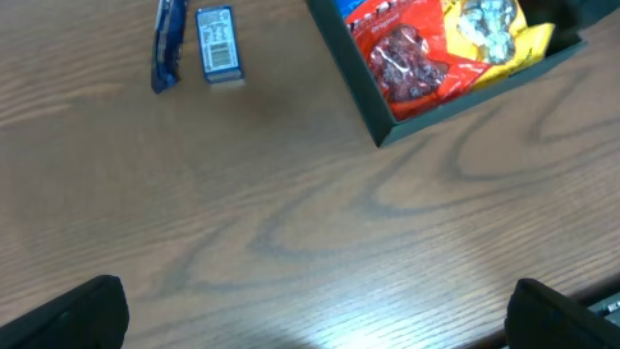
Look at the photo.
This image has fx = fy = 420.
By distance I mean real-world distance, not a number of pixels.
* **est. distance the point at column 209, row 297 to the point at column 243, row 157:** 14.2 centimetres.
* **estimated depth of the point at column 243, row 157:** 43.3 centimetres.
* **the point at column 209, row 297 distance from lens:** 41.2 centimetres.
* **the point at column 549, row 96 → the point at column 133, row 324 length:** 48.7 centimetres.
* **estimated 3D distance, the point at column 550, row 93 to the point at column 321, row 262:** 30.4 centimetres.
